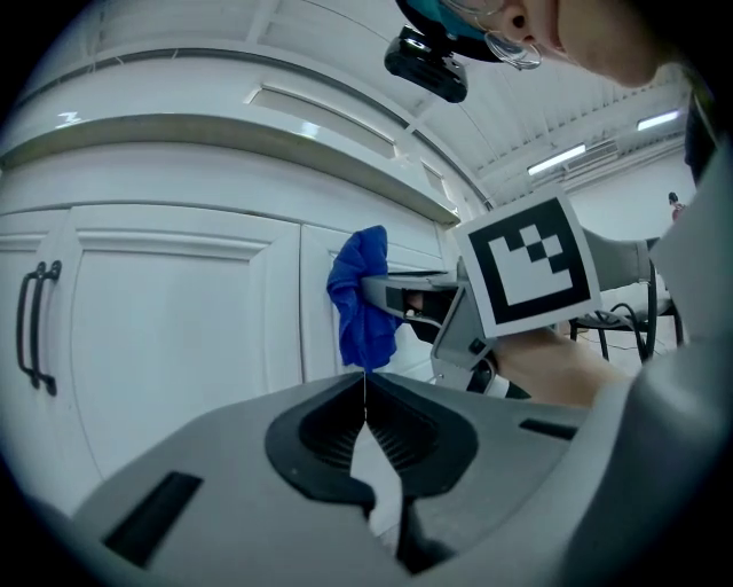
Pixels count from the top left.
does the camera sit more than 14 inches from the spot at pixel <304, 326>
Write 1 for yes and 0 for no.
0
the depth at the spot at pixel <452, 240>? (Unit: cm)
38.7
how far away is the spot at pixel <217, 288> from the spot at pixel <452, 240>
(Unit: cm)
45.1
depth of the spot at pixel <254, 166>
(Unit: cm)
16.0
